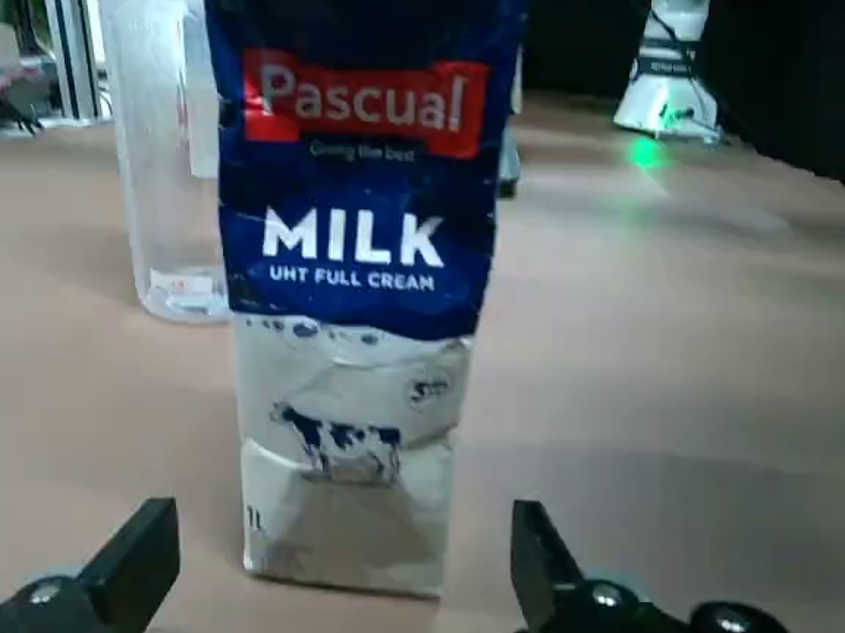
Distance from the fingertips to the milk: 2.4 inches.
